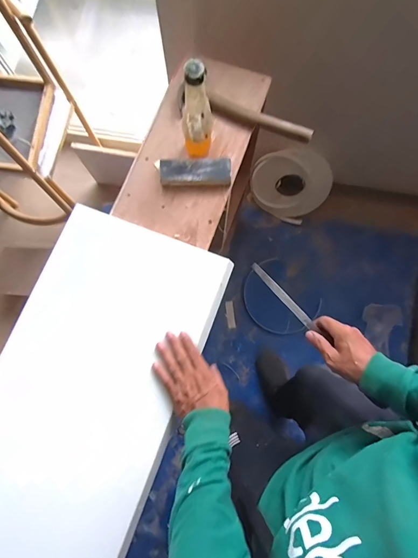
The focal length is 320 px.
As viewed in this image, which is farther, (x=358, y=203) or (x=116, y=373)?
(x=358, y=203)

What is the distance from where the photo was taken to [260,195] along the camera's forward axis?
1419 mm

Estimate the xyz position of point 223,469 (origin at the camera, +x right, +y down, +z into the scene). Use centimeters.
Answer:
(1.9, 25.6, 42.8)

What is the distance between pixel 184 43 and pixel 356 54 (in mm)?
642

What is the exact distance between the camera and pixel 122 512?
968 millimetres

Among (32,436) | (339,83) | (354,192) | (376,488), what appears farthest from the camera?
(354,192)

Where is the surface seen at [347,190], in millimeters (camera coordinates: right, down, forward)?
(628, -402, 1446)

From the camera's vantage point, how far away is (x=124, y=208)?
0.626 meters

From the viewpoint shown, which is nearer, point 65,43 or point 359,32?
point 359,32

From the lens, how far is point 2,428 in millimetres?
733

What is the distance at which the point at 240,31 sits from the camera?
1264mm

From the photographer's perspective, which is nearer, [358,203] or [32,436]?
[32,436]

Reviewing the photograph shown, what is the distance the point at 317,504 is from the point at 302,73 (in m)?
1.459

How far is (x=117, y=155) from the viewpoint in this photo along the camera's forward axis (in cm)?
125.2

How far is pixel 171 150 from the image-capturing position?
671 millimetres

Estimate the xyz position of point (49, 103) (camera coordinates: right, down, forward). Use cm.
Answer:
(-52.5, -57.6, 105.0)

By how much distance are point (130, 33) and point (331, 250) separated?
1.422 meters

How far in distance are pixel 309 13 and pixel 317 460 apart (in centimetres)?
133.4

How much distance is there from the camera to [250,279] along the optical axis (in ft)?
4.601

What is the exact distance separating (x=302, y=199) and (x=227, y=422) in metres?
1.135

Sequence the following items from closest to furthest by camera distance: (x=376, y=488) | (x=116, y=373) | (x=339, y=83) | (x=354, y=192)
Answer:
1. (x=376, y=488)
2. (x=116, y=373)
3. (x=339, y=83)
4. (x=354, y=192)

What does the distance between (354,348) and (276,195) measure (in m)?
1.048

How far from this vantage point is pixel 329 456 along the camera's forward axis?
48.0 cm
